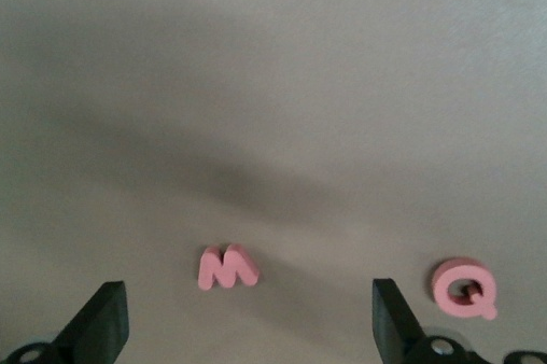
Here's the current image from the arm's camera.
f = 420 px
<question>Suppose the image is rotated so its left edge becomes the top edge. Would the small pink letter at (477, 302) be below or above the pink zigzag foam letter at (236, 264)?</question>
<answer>Below</answer>
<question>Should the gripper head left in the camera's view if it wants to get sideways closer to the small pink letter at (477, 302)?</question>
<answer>No</answer>
